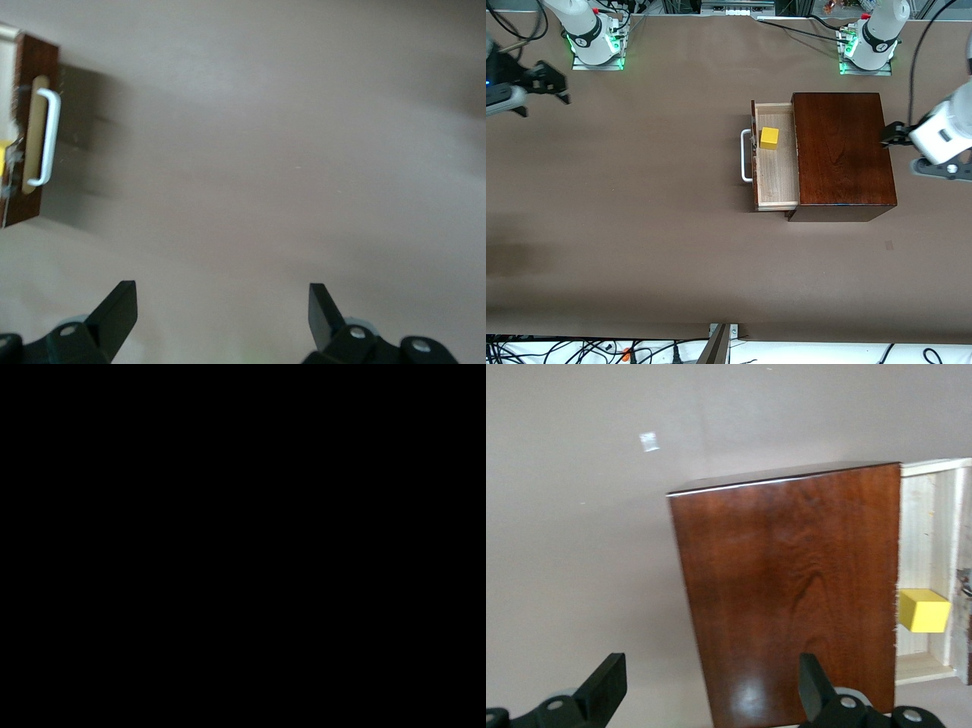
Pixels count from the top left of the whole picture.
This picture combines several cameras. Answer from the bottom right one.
Tell which is farther away: the spot at (716, 443) or the block at (924, 611).
Answer:
The spot at (716, 443).
Tell which is farther away: the spot at (656, 653) or the spot at (892, 610).
Answer:
The spot at (656, 653).
Tell which is farther away: the spot at (775, 504) or the spot at (533, 678).
Answer:
The spot at (533, 678).
Estimate the distance from the camera to the spot at (487, 566).
Answer:
55.9 cm.
please estimate depth for the spot at (611, 514)
Answer:
53.4 cm.
